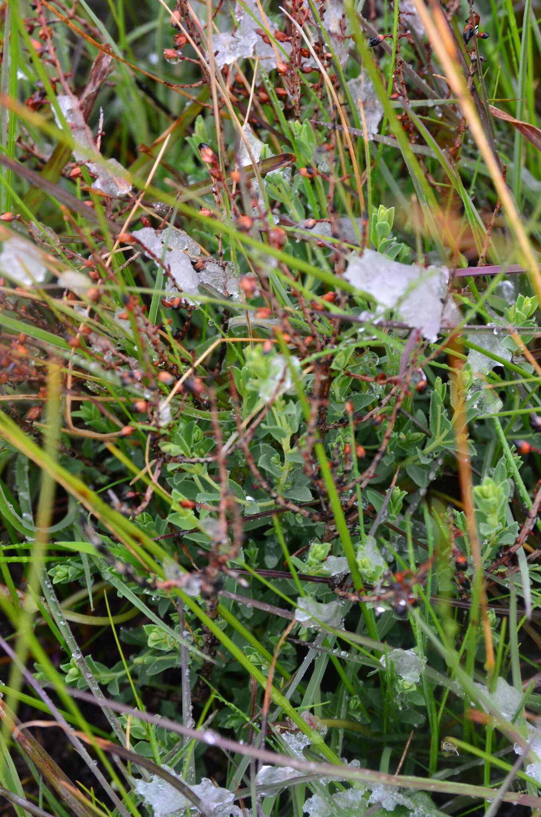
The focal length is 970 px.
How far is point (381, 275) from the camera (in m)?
0.266
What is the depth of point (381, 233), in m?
0.320
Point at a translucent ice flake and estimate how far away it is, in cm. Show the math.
Pixel: (405, 290)
Edge pixels: (349, 259), (458, 320)
Apparent size = sqrt((458 - 349)^2 + (320 - 259)^2) = 125 px
True size: about 3.4 cm
Distance = focal length * true size / apparent size = 970 * 3.4 / 125 = 26.4 cm
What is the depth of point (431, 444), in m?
0.315
